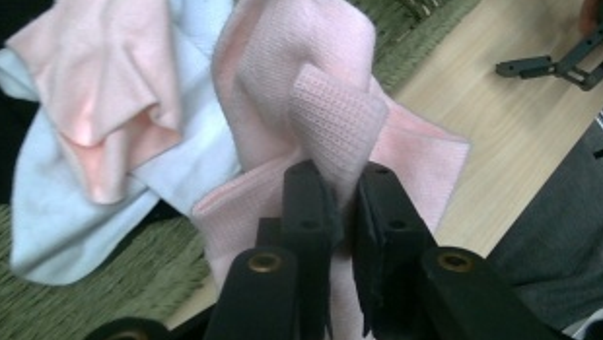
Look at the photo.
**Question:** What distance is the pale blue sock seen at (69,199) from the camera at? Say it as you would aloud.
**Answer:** twenty-two centimetres

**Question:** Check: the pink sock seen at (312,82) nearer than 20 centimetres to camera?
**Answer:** yep

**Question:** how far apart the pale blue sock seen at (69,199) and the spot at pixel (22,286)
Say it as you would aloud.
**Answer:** six centimetres

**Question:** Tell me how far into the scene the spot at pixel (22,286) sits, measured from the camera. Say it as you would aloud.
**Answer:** twenty-three centimetres

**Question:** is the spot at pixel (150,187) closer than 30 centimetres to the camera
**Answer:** yep

